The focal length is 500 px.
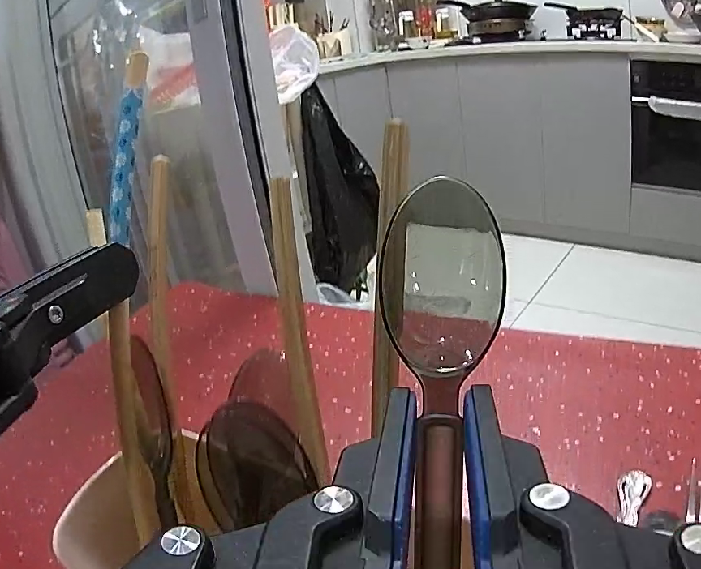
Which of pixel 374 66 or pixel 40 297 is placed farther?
pixel 374 66

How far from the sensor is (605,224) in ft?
5.545

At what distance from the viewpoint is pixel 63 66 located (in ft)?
2.868

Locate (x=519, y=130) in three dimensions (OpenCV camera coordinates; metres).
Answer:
(0.632, -0.594, 1.764)

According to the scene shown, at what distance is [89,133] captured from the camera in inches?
36.02

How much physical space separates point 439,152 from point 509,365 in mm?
1790

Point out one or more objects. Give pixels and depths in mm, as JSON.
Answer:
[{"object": "red speckled table", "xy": [652, 398], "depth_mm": 319}, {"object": "dark metal spoon", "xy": [441, 276], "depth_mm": 129}]

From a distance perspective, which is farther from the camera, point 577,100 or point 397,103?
point 397,103

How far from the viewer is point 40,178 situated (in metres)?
0.991

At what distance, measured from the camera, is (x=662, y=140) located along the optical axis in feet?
4.613

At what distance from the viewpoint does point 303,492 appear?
0.150 metres

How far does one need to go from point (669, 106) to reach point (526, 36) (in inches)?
28.31

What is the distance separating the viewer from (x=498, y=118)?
180.0cm

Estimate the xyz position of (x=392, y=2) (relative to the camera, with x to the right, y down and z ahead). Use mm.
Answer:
(155, -1358, 2137)

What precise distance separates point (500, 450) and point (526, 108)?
6.099ft

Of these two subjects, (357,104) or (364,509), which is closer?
(364,509)

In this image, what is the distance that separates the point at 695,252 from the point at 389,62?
1476 mm

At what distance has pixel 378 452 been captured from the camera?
0.320 feet
